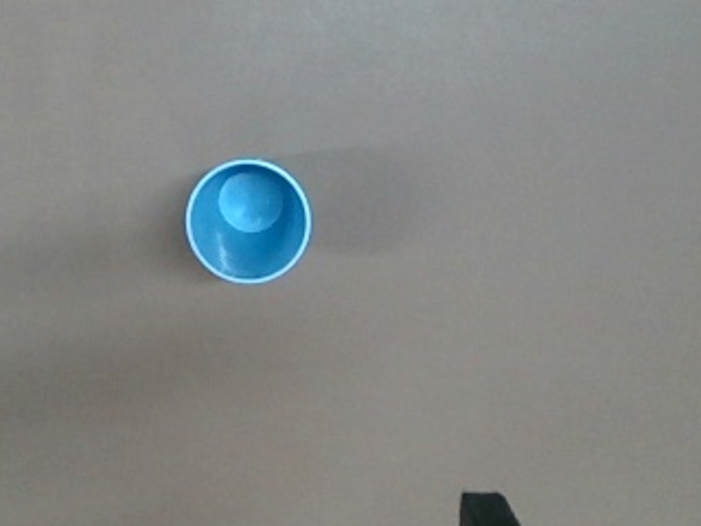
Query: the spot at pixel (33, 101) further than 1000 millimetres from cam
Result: nope
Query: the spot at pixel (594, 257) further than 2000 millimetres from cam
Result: nope
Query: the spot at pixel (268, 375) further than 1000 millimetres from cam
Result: nope
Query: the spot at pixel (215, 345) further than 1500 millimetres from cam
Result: nope
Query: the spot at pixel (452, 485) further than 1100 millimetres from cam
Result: nope
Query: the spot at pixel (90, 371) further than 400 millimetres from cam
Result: yep
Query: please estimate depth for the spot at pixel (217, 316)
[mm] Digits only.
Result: 647
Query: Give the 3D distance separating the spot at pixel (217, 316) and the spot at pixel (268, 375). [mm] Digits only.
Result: 61
